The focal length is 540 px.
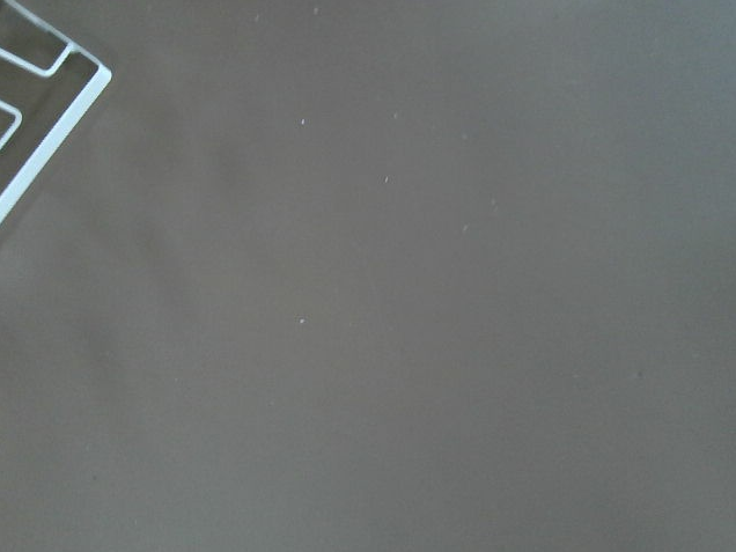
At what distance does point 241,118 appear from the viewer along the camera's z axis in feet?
1.132

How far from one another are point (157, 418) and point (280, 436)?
0.078 metres

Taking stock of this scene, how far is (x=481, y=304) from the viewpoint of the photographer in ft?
1.112

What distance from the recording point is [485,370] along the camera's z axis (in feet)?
1.106

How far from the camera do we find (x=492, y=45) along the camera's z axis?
347 mm

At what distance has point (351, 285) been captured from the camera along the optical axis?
340 millimetres

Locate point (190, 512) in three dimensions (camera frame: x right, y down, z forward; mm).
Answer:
(-110, 147, 333)

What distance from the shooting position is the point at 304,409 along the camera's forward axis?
337mm

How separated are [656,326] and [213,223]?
0.287m

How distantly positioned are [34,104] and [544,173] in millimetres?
321

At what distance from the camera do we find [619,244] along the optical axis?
0.342 meters

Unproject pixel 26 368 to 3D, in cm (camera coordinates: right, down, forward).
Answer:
(-21.4, 5.8, 33.6)

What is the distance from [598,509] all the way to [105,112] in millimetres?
396

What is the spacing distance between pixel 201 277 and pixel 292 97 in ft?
0.420

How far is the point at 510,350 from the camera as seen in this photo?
0.338 metres

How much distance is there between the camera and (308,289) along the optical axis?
34.0 cm

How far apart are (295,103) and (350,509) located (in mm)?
258

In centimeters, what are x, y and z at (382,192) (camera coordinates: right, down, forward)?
(0.9, -5.3, 34.3)
